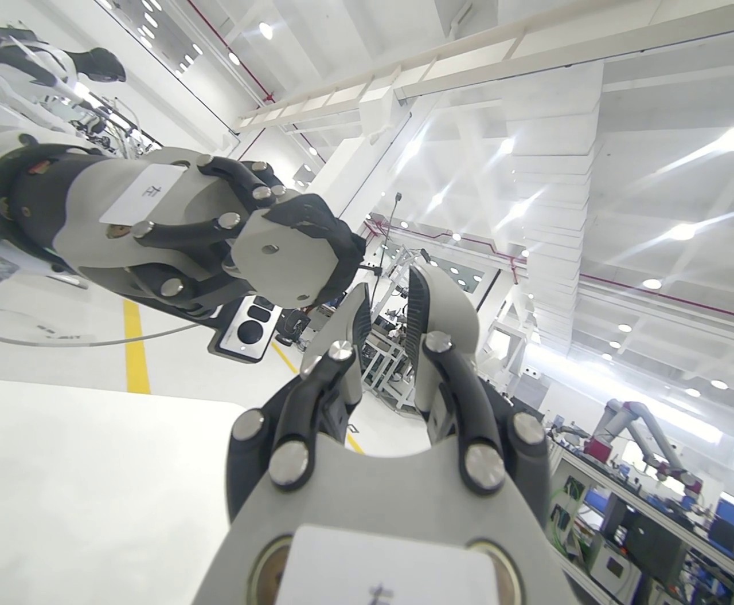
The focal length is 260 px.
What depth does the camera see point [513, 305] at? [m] approximately 6.90 m
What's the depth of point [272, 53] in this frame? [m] approximately 5.14 m
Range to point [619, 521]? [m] approximately 2.21 m
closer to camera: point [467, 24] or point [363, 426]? point [363, 426]
